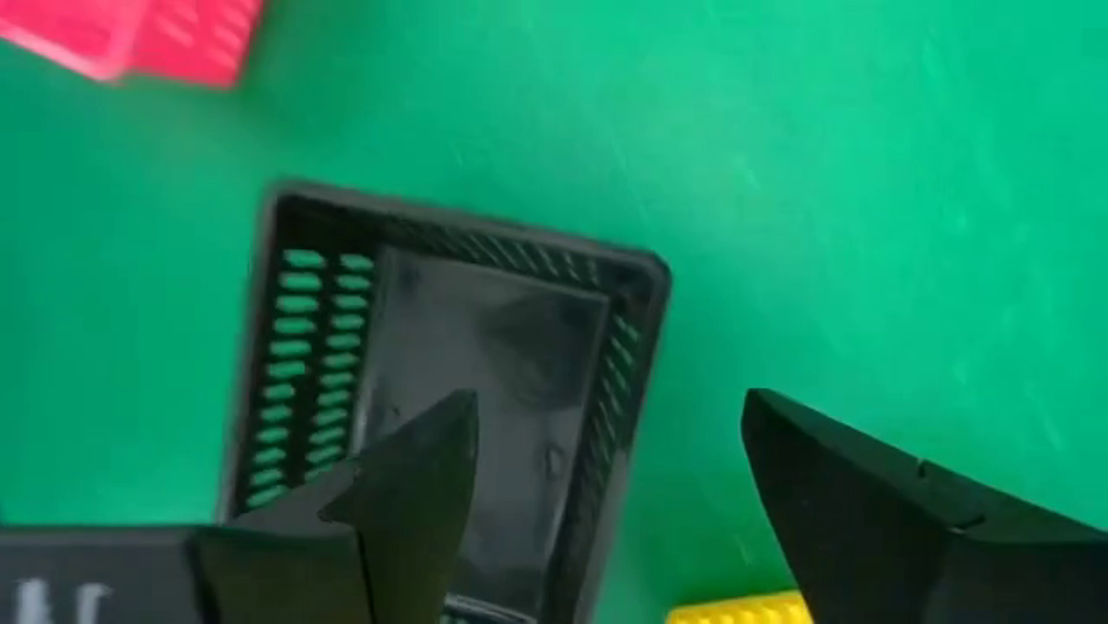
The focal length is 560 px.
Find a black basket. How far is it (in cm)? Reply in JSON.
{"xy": [421, 302], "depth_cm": 19.5}
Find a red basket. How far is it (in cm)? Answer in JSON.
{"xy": [179, 40], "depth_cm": 17.5}
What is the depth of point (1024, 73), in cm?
15.8
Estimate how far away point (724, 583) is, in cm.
18.4
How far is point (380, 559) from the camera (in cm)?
6.2
